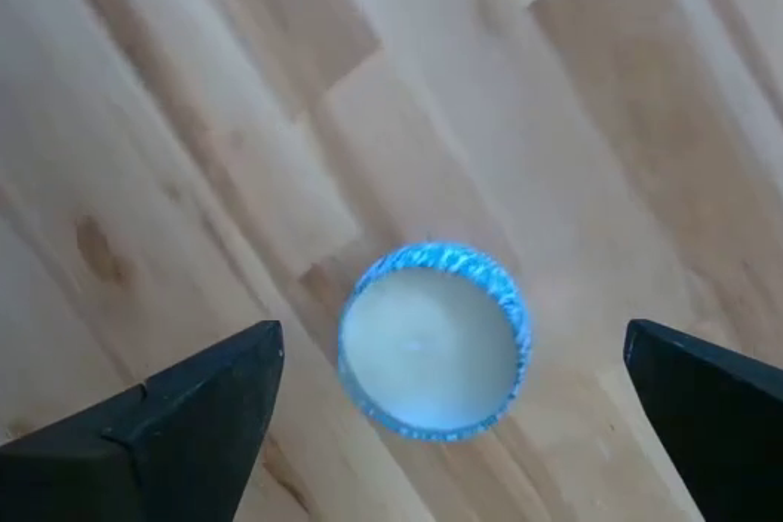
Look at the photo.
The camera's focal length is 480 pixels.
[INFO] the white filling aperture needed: 5.6 centimeters
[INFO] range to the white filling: 15.6 centimeters
